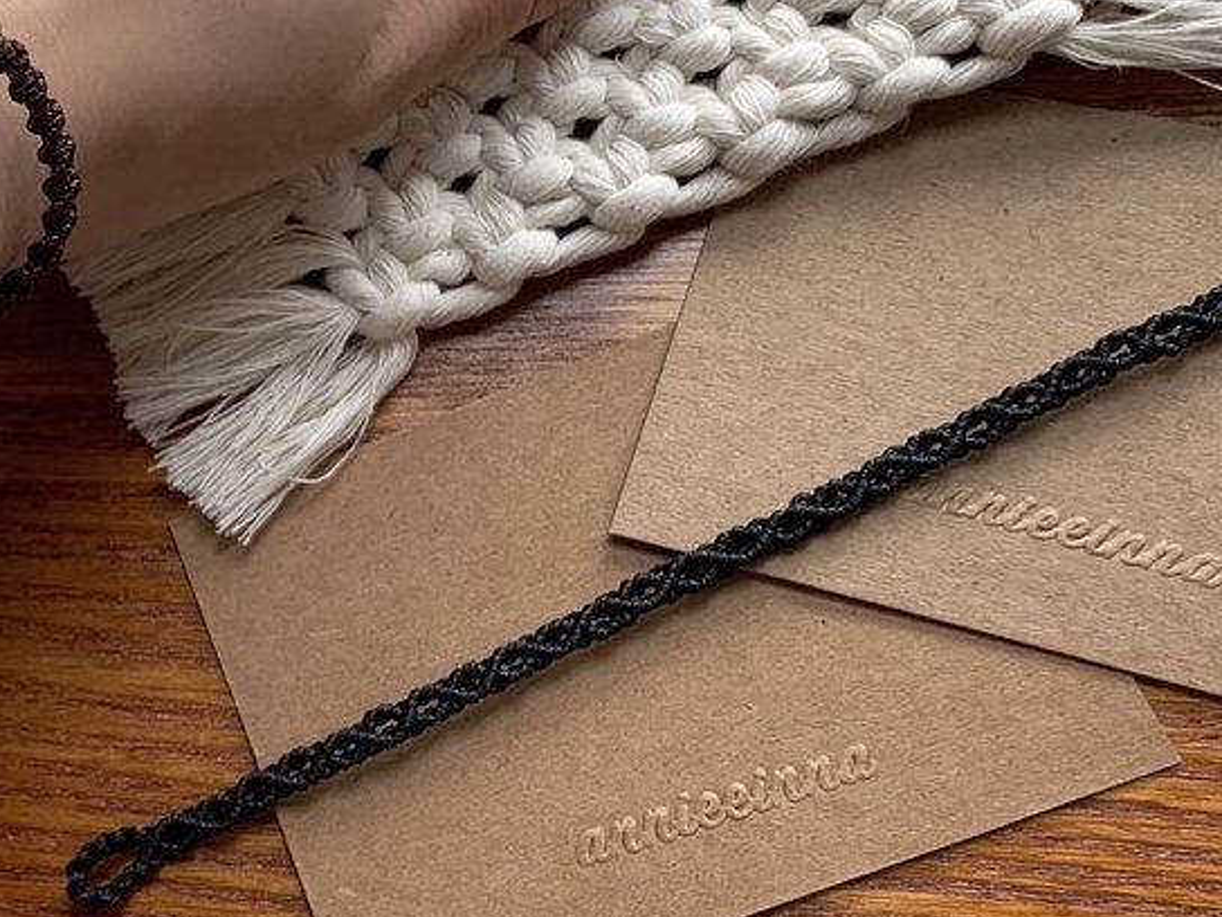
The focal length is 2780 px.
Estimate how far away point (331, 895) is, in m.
0.291
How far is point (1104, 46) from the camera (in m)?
0.286
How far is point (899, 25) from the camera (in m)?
0.288
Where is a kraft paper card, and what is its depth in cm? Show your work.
Location: (614, 727)
Edges: (223, 666), (1173, 760)
Size in pixels = √((1173 - 223)² + (760 - 666)²) = 955 px
Actual size ≈ 10.0 cm
Distance = focal length × actual size / size in pixels = 2780 × 10.0 / 955 = 29.1 cm
